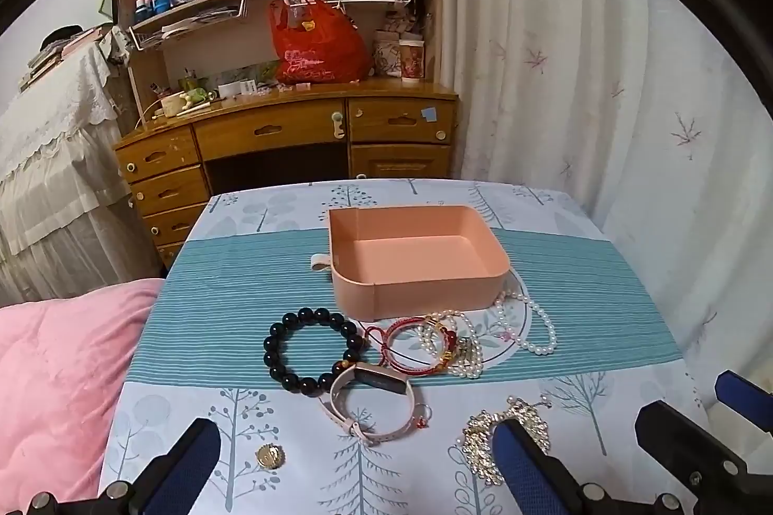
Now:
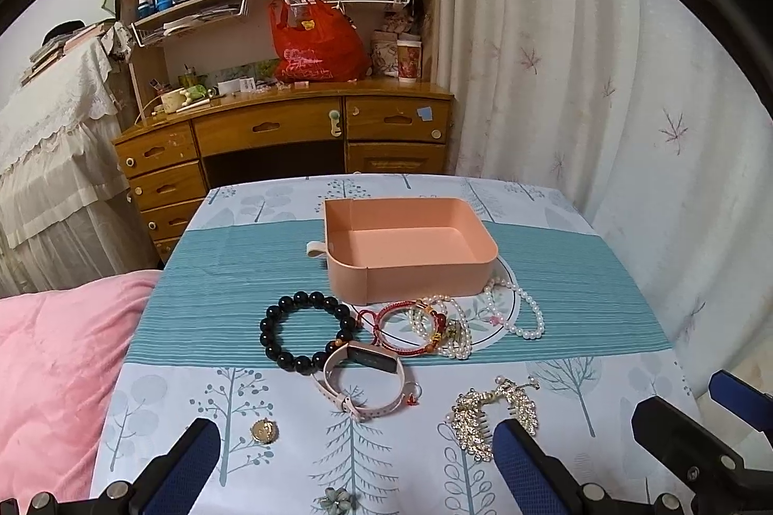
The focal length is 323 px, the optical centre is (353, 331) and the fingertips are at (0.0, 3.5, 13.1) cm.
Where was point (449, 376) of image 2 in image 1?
[460, 396]
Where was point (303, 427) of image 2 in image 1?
[310, 451]
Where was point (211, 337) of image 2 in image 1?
[214, 356]
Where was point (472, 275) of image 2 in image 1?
[483, 289]
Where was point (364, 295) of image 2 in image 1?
[371, 311]
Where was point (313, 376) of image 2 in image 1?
[319, 398]
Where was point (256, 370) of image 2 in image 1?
[260, 391]
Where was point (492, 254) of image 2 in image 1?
[504, 267]
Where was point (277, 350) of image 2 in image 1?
[282, 371]
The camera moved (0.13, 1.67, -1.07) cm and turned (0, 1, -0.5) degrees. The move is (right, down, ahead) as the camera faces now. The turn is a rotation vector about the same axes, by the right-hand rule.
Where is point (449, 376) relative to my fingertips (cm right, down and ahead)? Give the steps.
Same point in image 1: (460, 396)
Lens distortion: too large to triangulate
Depth by eye ≈ 26.8 cm
Right of the camera ≈ 8.2 cm
Down from the camera ≈ 3.9 cm
Offset = (right, down, depth) − fingertips = (8.2, 3.9, 26.8) − (0.0, 3.5, 13.1) = (8.2, 0.4, 13.7) cm
Would closing now pinch that exact spot? no
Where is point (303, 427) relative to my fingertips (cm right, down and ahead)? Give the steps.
Same point in image 1: (310, 451)
Lens distortion: too large to triangulate
Depth by eye ≈ 24.4 cm
Right of the camera ≈ -3.9 cm
Down from the camera ≈ 7.6 cm
Offset = (right, down, depth) − fingertips = (-3.9, 7.6, 24.4) − (0.0, 3.5, 13.1) = (-3.9, 4.1, 11.3) cm
Would closing now pinch that exact spot? no
